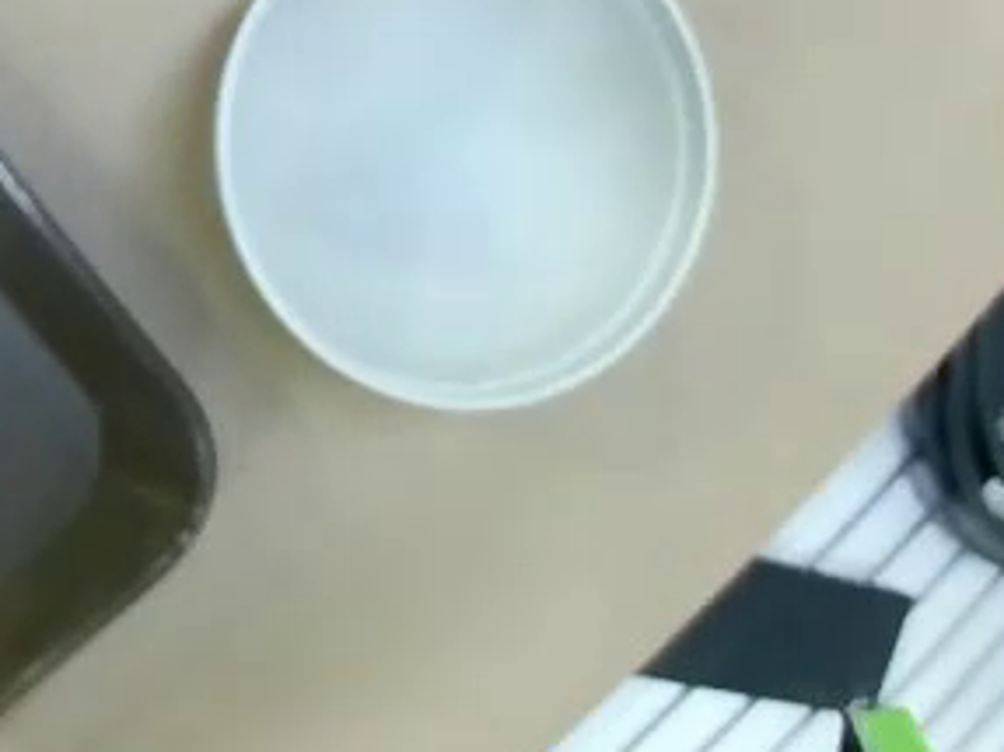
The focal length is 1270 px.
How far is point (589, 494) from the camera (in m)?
0.330
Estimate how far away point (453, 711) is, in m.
0.321
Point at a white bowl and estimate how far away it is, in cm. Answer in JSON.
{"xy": [460, 103], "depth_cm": 31.0}
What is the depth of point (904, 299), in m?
0.361
